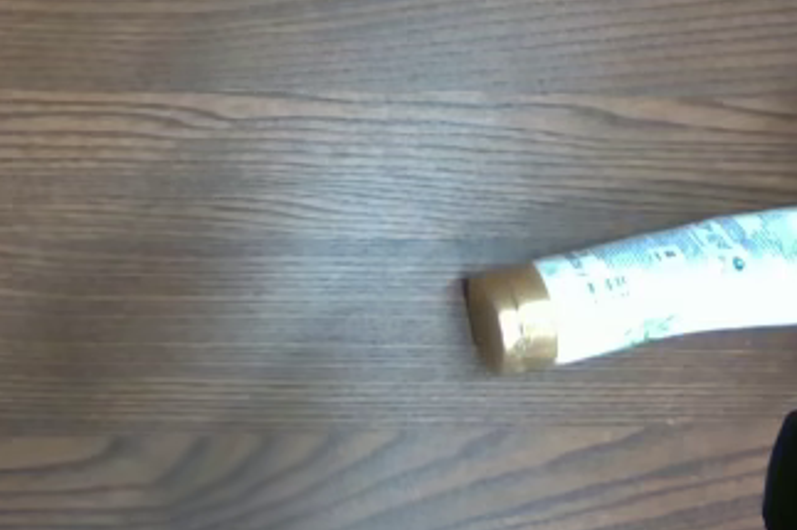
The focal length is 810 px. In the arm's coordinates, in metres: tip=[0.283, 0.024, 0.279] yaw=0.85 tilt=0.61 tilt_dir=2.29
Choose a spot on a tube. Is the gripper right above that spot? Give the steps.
Tube: at (785, 267)
Going straight down, the gripper lands at: (272, 335)
Offset right in the picture: about 0.231 m
Offset up in the picture: about 0.033 m
Picture right, in the arm's axes = (cos(yaw), sin(yaw)) = (cos(0.85), sin(0.85)) = (0.660, 0.751)
Picture up, in the arm's axes = (-sin(yaw), cos(yaw)) = (-0.751, 0.660)
Move = offset right * picture right + offset up * picture up = 0.231 * (0.660, 0.751) + 0.033 * (-0.751, 0.660) = (0.128, 0.195) m
Goal = tip + move = (0.283, 0.024) + (0.128, 0.195) = (0.411, 0.219) m
Distance to move = sqrt(0.128^2 + 0.195^2) = 0.233 m
Lined up (within 0.02 m)? 0.233 >= 0.02, so no
